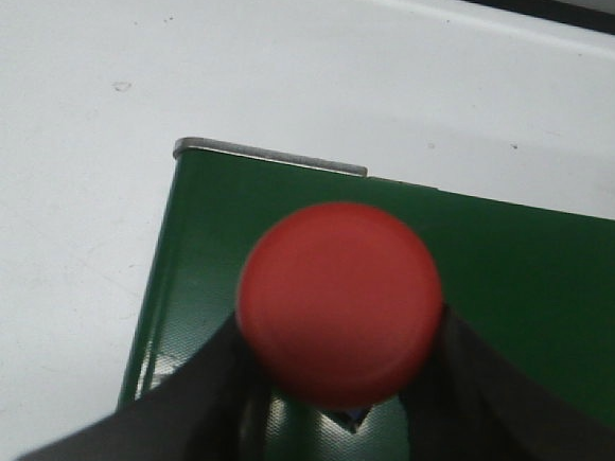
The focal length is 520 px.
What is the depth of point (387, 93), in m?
0.33
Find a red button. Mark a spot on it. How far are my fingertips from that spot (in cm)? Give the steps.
Where the fingertips would meet: at (338, 359), depth ≈ 11.6 cm
Red button: at (340, 296), depth ≈ 9.8 cm
Forward = object depth - fingertip depth = 9.8 - 11.6 = -1.8 cm
Right of the fingertips ≈ 0.1 cm
Down from the fingertips ≈ -1.7 cm
Total distance = sqrt(forward^2 + right^2 + down^2) = sqrt((-1.8)^2 + 0.1^2 + (-1.7)^2) = 2.5 cm
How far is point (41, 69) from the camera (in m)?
0.29
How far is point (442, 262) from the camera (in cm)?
21.8
